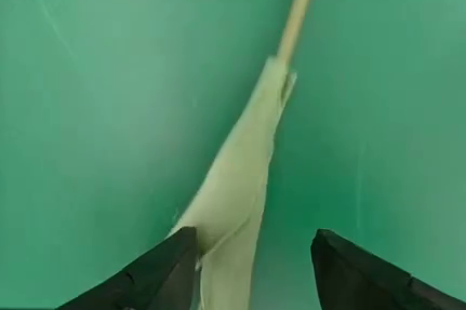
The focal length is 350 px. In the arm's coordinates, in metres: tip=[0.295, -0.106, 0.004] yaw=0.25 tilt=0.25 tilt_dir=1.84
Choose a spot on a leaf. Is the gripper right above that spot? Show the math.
Leaf: pixel (233, 219)
Where the gripper would land: (249, 235)
Error right in the image ≈ -0.005 m
Error up in the image ≈ 0.006 m
Image right, in the arm's axes = (cos(yaw), sin(yaw)) = (cos(0.25), sin(0.25)) = (0.969, 0.247)
Image up, in the arm's axes = (-sin(yaw), cos(yaw)) = (-0.247, 0.969)
Move = error right × image right + error up × image up = -0.005 × (0.969, 0.247) + 0.006 × (-0.247, 0.969) = (-0.006, 0.005) m
New position = tip + move = (0.295, -0.106) + (-0.006, 0.005) = (0.289, -0.101) m
Length of the move = √((-0.006)² + 0.005²) = 0.008 m
Lined up (within 0.02 m)? 0.008 < 0.02, so yes
